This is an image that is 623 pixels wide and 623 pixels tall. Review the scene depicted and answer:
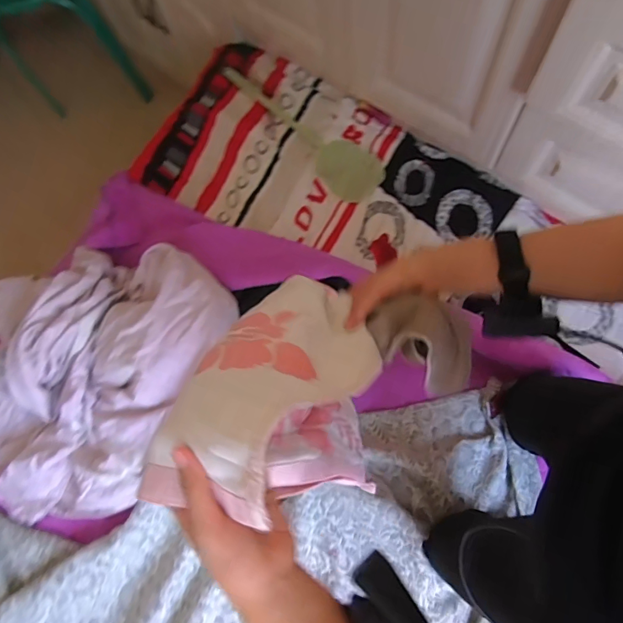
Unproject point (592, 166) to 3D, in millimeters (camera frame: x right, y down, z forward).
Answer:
(464, -236, 741)

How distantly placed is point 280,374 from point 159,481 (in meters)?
0.126

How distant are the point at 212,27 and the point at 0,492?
115.8 cm

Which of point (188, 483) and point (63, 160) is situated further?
point (63, 160)

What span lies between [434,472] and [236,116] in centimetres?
90.9

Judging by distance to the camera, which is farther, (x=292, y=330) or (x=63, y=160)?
(x=63, y=160)

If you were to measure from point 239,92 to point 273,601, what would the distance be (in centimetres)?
108.4

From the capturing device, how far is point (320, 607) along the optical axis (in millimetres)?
288

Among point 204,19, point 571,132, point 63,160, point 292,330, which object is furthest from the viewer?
point 63,160

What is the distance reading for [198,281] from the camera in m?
0.839

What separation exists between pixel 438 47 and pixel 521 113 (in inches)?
7.68

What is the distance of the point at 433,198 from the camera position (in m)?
0.976

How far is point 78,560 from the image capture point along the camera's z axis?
0.790m

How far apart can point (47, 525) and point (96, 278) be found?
0.505 m

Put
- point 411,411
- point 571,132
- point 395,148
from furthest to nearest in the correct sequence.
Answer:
1. point 395,148
2. point 411,411
3. point 571,132

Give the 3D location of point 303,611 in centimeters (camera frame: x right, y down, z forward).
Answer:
(-0.6, 20.5, 28.2)

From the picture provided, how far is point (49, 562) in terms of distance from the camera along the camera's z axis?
0.815 meters

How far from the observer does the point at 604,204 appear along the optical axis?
30.78 inches

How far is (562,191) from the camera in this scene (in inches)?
32.87

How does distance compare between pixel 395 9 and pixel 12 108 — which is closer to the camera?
pixel 395 9

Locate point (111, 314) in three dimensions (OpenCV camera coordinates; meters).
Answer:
(-0.379, 0.009, 0.839)

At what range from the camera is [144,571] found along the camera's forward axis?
32.41 inches

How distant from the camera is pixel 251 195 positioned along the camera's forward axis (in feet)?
3.409
